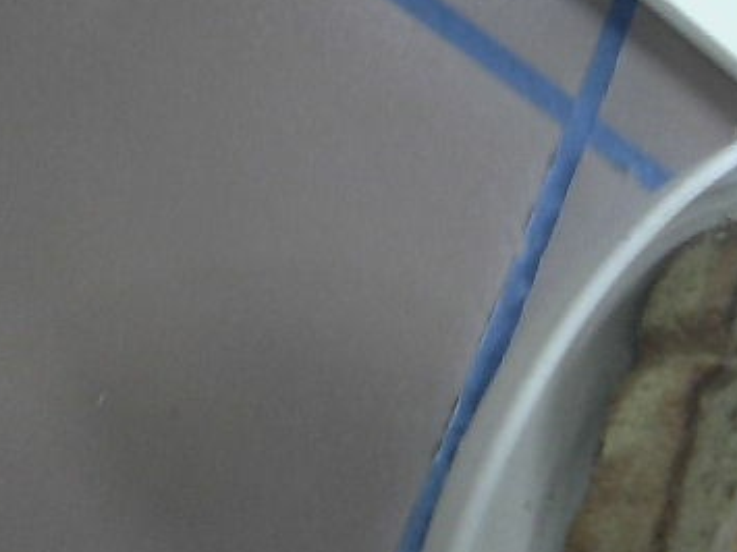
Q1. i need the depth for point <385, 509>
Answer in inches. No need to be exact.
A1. 11 in

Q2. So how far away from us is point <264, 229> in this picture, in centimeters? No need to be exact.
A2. 25 cm

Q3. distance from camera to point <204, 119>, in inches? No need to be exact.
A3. 10 in

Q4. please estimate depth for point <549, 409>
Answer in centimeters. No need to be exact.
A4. 19 cm

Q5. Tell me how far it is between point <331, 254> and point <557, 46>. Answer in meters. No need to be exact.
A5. 0.10 m

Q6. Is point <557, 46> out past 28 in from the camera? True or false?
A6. false

